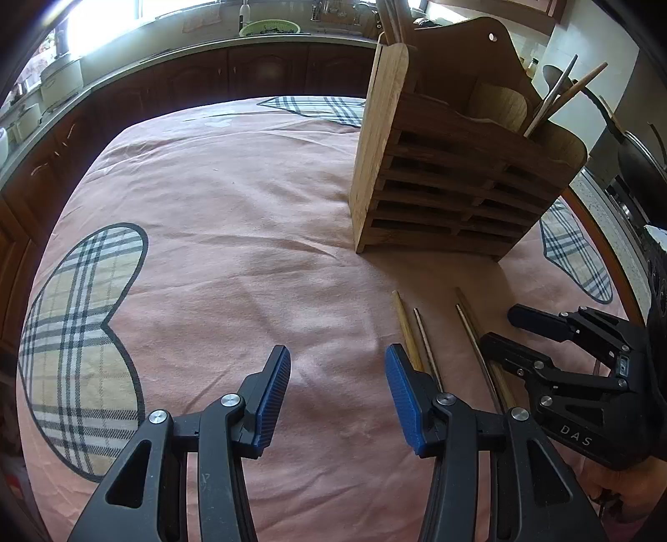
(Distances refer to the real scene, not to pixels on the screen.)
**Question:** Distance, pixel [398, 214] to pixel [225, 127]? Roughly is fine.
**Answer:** 276 millimeters.

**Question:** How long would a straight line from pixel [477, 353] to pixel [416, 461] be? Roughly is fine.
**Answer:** 94 millimeters.

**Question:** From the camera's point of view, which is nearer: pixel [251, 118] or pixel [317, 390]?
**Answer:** Pixel [317, 390].

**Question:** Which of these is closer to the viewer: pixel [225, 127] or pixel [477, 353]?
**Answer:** Pixel [477, 353].

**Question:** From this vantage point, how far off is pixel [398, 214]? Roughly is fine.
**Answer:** 174 millimeters.

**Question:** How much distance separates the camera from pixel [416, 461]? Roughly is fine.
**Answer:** 124 millimeters.

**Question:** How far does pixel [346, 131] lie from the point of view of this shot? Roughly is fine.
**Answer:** 303 millimeters.

